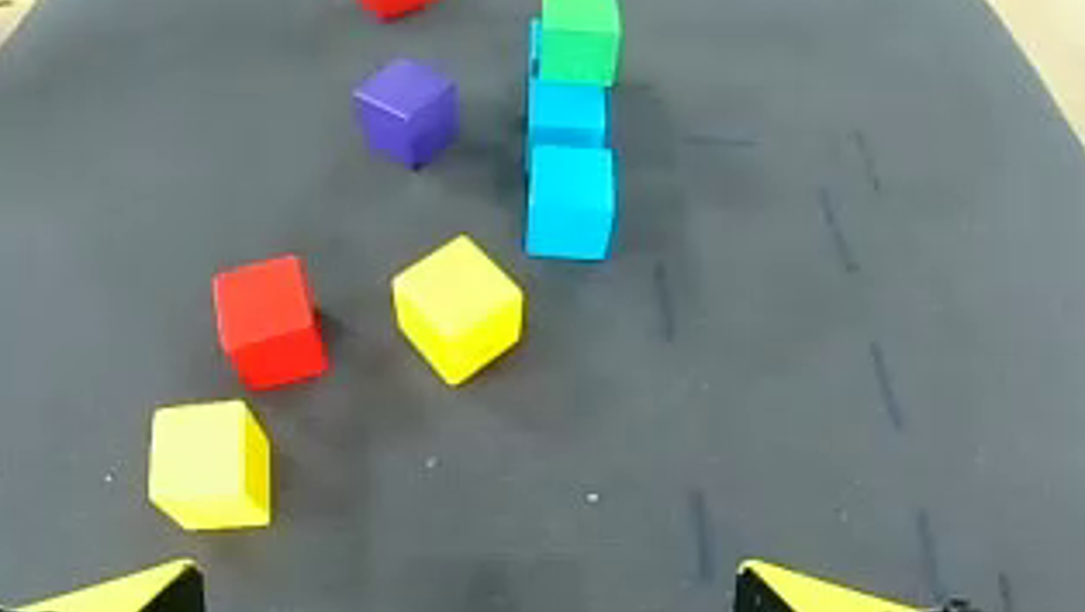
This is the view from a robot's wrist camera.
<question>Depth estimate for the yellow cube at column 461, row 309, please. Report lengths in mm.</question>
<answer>roughly 227 mm</answer>
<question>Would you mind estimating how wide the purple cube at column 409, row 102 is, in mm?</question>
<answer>roughly 42 mm</answer>
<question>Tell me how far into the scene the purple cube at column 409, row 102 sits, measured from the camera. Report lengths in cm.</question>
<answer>roughly 28.1 cm</answer>
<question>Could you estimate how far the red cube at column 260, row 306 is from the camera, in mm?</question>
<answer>roughly 227 mm</answer>
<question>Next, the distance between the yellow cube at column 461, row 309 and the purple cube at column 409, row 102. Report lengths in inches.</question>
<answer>roughly 4.0 in</answer>
